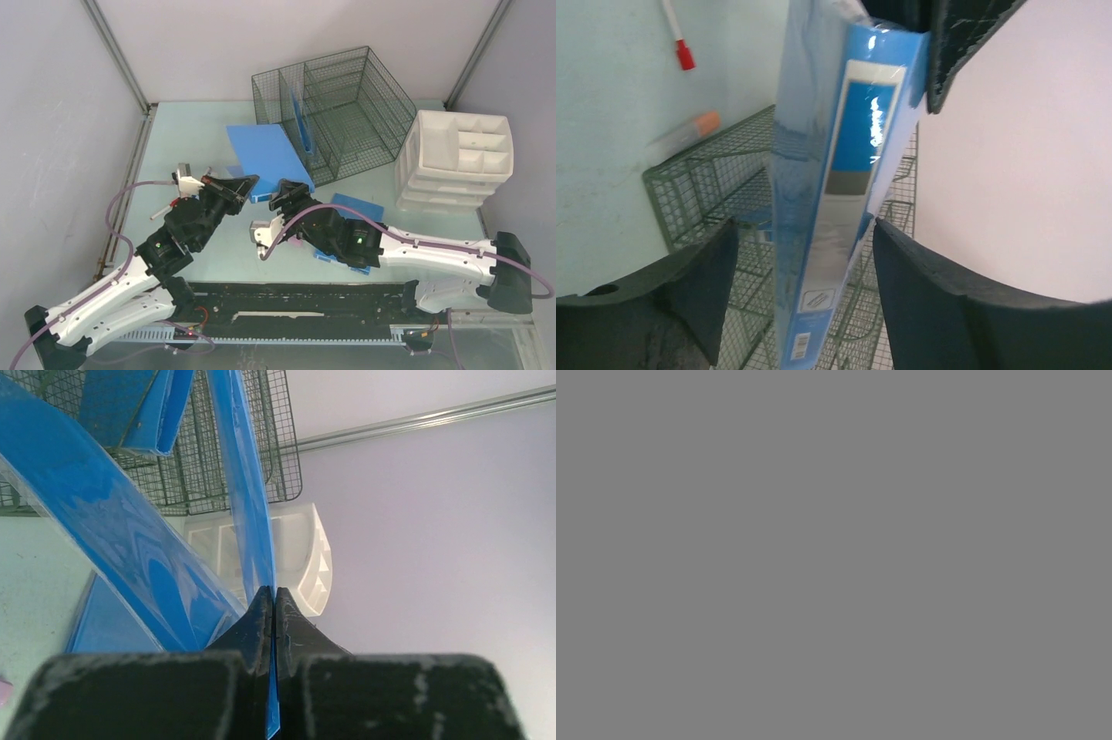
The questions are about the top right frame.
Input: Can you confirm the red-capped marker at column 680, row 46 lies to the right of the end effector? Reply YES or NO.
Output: NO
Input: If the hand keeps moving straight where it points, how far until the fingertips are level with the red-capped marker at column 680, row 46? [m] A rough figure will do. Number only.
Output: 0.29
